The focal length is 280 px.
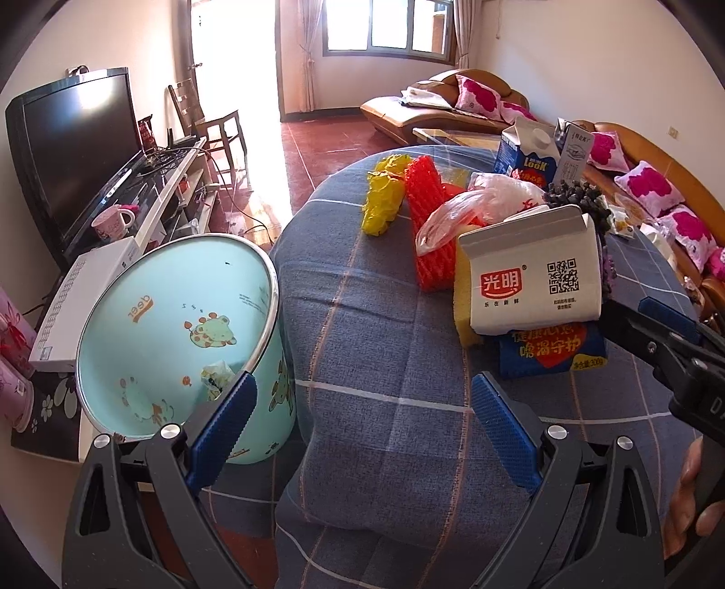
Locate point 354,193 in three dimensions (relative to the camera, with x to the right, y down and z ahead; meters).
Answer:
(-0.009, -0.113, 0.288)

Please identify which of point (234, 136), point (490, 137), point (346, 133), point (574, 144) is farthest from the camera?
point (346, 133)

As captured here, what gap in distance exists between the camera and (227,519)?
0.26 m

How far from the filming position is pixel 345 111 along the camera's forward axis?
2991 millimetres

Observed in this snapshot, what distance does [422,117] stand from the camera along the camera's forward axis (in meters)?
1.70

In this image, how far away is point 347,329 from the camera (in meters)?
0.17

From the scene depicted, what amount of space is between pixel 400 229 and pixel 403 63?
388.2cm

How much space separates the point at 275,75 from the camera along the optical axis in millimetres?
2417

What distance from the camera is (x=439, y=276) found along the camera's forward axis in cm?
18.7

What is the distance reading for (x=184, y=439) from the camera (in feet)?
0.20

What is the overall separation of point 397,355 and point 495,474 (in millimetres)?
90

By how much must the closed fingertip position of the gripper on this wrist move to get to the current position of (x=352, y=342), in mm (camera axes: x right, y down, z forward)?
(-6, -8, 35)

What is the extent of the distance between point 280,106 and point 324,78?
642 mm

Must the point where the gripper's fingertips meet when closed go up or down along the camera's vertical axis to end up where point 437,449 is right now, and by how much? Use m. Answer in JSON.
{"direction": "down", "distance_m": 0.042}

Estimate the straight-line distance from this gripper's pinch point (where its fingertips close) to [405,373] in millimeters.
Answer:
34

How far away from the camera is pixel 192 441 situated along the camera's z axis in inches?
2.41

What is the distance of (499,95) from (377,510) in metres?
3.17

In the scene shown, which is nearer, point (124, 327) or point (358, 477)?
point (358, 477)

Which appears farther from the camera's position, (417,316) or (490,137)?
(490,137)

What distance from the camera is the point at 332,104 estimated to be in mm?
2894

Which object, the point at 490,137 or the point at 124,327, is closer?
the point at 124,327

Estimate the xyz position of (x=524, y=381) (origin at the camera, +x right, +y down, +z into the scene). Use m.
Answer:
(0.104, 0.054, 0.153)

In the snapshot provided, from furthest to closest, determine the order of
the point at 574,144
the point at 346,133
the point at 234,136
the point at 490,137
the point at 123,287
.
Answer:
the point at 346,133 → the point at 234,136 → the point at 490,137 → the point at 574,144 → the point at 123,287

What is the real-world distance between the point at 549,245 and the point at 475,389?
0.08 m

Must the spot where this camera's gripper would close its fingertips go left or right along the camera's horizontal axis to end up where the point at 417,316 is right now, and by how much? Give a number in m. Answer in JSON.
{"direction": "right", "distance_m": 0.037}

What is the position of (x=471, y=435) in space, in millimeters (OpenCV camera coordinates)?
(58, 72, 127)

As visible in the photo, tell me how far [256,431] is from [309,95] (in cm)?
359.3
